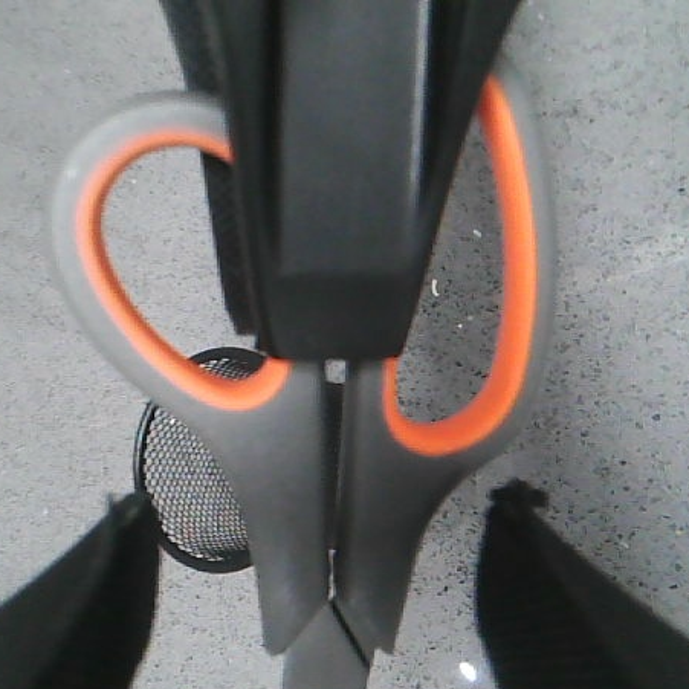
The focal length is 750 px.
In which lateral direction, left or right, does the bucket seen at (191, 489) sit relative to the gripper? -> left
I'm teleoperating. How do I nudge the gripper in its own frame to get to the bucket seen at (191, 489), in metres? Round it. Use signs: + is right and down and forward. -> [-0.05, 0.11, 0.19]
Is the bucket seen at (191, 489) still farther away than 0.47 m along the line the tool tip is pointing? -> No
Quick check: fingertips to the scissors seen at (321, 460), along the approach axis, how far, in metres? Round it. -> 0.01
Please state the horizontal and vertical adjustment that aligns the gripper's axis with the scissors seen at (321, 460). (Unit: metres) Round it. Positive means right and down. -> [0.00, -0.01]
